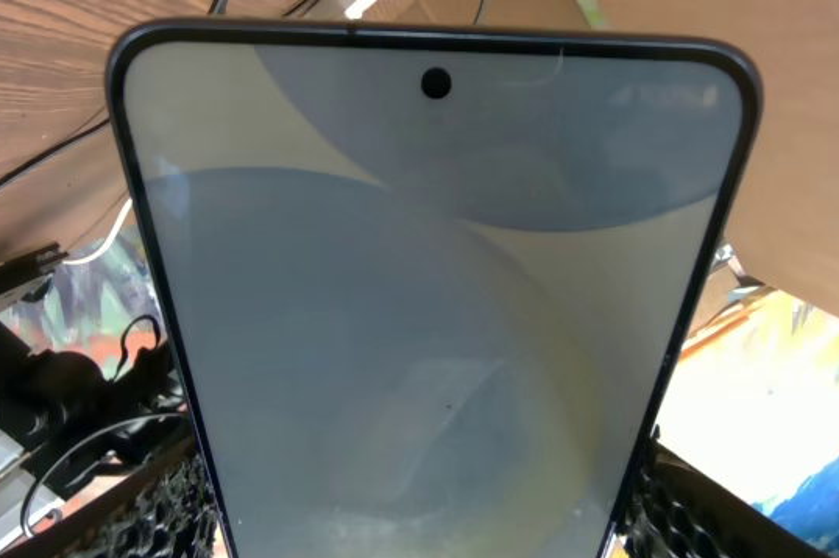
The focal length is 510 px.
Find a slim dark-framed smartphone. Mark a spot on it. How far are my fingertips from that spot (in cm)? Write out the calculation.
Where the fingertips would meet: at (425, 460), depth ≈ 9.5 cm
Slim dark-framed smartphone: at (429, 296), depth ≈ 7.0 cm
Ahead = object depth − fingertip depth = 7.0 − 9.5 = -2.5 cm
Right of the fingertips ≈ 0.1 cm
Down from the fingertips ≈ -3.2 cm
Distance = √(ahead² + right² + down²) = √((-2.5)² + 0.1² + (-3.2)²) = 4.1 cm
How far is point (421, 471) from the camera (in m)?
0.086
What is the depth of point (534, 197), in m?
0.063
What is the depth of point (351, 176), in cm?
6.3
